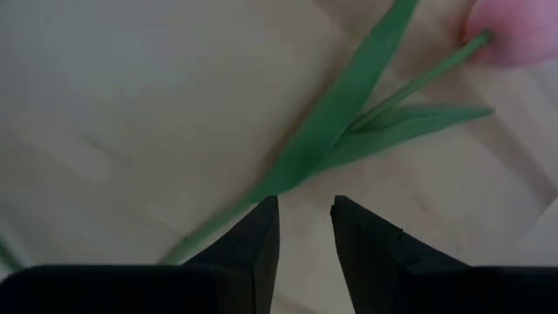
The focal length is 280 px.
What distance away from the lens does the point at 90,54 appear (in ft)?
0.337

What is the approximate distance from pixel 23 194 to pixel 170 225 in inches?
2.21

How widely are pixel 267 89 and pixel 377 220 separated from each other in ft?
0.219

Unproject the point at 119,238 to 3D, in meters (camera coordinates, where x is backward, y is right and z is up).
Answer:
(-0.120, -0.070, -0.034)

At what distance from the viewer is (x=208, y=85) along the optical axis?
0.369 feet

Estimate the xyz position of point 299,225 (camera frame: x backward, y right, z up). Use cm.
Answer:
(-13.4, 0.8, -3.2)

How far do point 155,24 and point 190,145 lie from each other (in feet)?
0.153

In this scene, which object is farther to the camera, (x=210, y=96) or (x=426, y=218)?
(x=426, y=218)

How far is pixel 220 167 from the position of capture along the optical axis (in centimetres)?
12.1

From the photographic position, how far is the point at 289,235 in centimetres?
13.4

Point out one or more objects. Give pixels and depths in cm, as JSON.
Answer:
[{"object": "pink tulip", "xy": [516, 39], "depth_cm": 11.0}]

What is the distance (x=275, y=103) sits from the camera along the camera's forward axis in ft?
0.389

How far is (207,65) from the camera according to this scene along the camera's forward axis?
111 millimetres

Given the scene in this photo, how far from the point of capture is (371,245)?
0.071 meters

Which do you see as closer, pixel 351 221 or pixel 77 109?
pixel 351 221

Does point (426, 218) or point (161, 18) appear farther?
point (426, 218)

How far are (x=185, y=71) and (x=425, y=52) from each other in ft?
0.338

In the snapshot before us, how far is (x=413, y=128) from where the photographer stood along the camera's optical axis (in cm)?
13.0
